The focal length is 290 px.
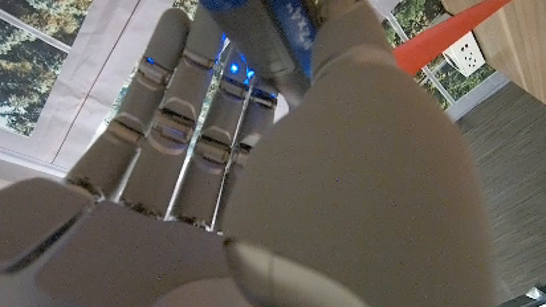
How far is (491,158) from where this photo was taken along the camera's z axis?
1756 millimetres

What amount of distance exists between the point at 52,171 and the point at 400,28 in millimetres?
817

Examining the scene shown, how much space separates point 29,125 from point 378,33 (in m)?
0.64

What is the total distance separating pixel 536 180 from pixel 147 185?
78.11 inches

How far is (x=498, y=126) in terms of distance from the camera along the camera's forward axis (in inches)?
69.93

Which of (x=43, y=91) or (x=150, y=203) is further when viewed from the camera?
(x=43, y=91)

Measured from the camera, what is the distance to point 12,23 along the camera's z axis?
39.4 centimetres

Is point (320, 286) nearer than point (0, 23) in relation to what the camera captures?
Yes

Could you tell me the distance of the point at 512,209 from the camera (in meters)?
1.64

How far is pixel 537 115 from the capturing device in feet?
5.51

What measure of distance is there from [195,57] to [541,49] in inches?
23.37

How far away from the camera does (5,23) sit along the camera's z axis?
390mm

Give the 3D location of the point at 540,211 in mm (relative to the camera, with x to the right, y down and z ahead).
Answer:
(1219, 247, 1569)

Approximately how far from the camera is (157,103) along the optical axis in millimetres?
107

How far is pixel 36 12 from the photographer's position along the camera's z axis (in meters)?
0.40

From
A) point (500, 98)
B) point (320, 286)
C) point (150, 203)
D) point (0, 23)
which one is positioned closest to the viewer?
point (320, 286)

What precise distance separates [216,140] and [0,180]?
0.72 m

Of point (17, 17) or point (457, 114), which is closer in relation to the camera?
point (17, 17)

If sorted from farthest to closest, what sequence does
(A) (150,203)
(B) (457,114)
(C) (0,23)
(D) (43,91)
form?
(B) (457,114), (D) (43,91), (C) (0,23), (A) (150,203)

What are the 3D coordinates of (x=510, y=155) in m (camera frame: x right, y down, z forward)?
(1.195, 0.009, 1.703)

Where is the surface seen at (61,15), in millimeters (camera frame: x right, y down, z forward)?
(-327, -199, 412)

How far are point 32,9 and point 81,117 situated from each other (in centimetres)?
19.1

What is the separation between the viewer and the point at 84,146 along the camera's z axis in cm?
56.9
